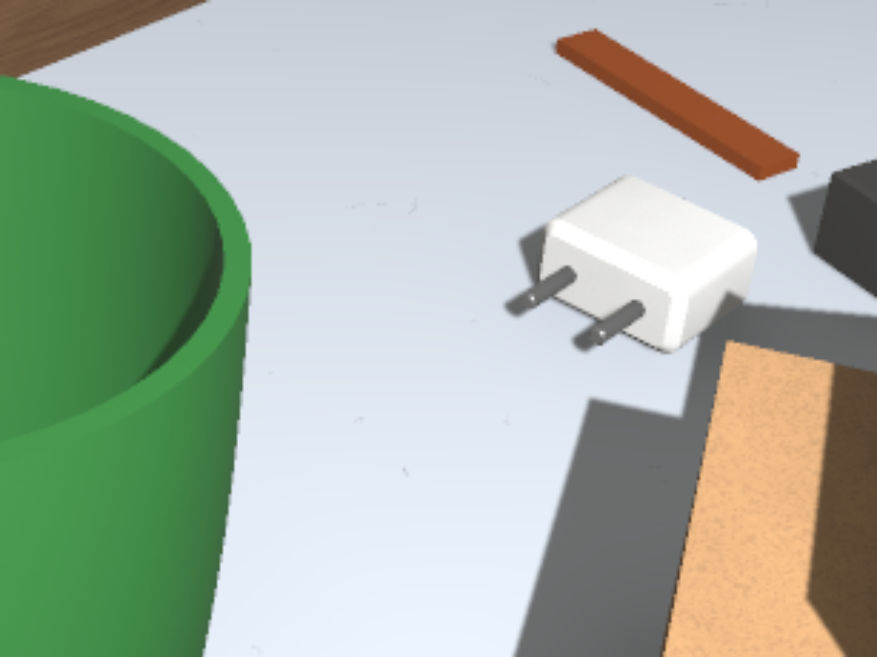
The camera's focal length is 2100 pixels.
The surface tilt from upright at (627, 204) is 90°.
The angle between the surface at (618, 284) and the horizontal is 88°.
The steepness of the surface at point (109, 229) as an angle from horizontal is 89°.
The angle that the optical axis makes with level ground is 34°.
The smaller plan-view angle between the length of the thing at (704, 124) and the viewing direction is 43°.
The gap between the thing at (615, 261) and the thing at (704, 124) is 54 mm.
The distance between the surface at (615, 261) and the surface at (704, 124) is 104 mm.
